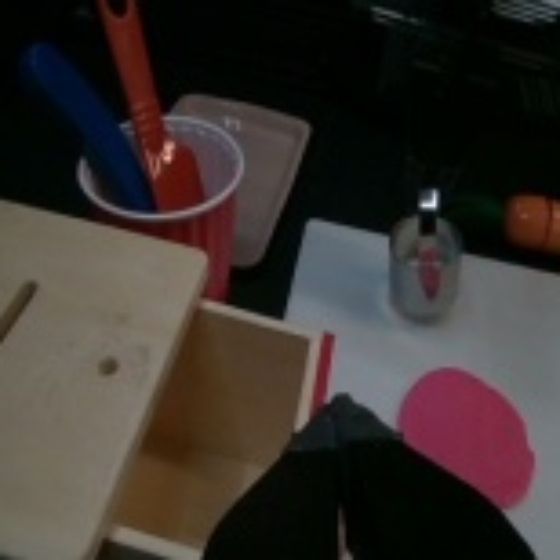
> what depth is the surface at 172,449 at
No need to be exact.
Around 13 inches.
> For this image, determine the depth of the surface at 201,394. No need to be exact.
Around 12 inches.
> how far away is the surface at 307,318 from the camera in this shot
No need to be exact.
Around 16 inches.
